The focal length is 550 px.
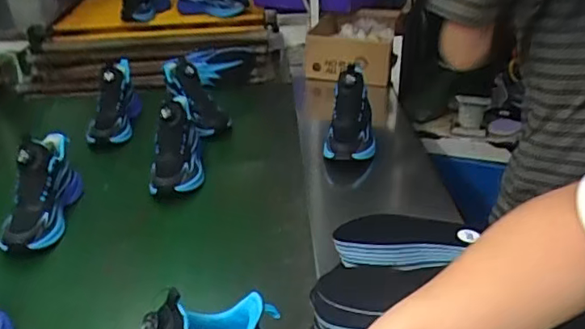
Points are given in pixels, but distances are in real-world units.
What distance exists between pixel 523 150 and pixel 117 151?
2.669 feet

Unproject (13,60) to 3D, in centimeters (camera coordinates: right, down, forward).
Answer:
(-79.1, -29.5, 154.2)

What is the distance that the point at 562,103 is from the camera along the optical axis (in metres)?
0.803

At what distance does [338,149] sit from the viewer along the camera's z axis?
3.374 ft

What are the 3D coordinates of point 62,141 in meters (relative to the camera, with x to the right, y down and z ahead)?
(-0.412, -0.041, 0.977)

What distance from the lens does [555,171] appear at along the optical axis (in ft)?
2.772

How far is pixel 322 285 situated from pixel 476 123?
1004mm

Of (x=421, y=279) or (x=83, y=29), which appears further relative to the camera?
(x=83, y=29)

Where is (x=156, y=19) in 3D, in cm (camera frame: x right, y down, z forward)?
(-42.6, -45.3, 171.6)

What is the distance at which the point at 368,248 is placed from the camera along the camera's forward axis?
69.0cm

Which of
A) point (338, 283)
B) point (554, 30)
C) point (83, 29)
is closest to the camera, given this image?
point (338, 283)

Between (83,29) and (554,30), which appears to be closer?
(554,30)

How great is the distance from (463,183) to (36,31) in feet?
4.296

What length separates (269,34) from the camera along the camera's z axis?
1758mm

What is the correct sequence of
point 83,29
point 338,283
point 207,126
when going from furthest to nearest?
point 83,29
point 207,126
point 338,283

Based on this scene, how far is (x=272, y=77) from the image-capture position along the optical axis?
167.2 centimetres

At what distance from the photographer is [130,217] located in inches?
38.21

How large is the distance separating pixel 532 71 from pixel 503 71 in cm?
80.8

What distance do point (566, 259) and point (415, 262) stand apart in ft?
1.182

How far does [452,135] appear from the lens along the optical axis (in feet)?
4.913

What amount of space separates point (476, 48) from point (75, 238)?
0.730 meters

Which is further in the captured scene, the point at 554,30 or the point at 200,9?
the point at 200,9

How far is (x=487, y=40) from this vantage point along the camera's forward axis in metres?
0.910
